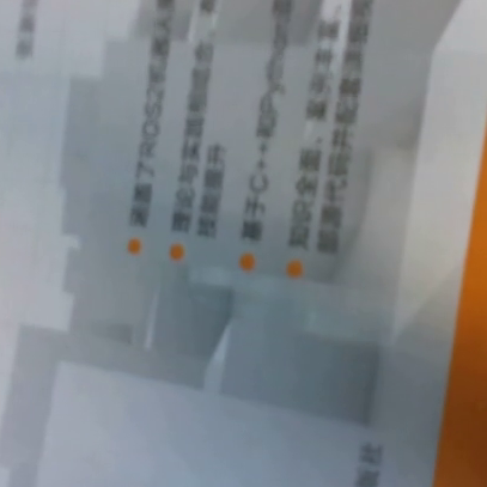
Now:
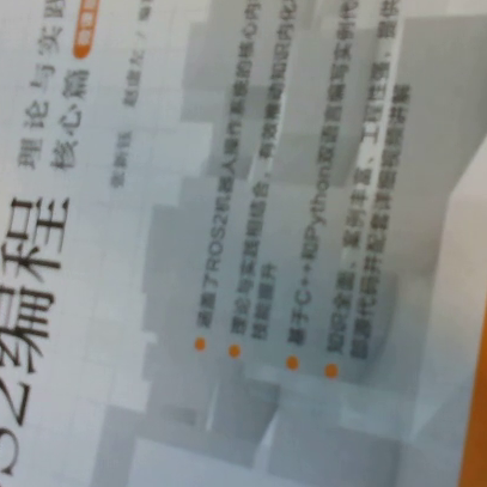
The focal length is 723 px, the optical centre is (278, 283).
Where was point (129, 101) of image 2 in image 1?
out of view
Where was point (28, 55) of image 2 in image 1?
out of view
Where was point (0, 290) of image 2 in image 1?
out of view
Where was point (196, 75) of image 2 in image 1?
out of view
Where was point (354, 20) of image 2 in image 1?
out of view
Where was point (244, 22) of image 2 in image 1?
out of view
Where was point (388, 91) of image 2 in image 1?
out of view
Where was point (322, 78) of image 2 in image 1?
out of view
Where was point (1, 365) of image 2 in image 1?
out of view
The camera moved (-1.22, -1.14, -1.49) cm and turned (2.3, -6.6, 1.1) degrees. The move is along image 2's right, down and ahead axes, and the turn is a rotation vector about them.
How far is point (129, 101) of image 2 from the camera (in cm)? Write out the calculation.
Match in image 1: out of view, so can't triangulate
Depth ≈ 15.7 cm
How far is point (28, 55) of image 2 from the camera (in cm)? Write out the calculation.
Match in image 1: out of view, so can't triangulate
Depth ≈ 17.0 cm
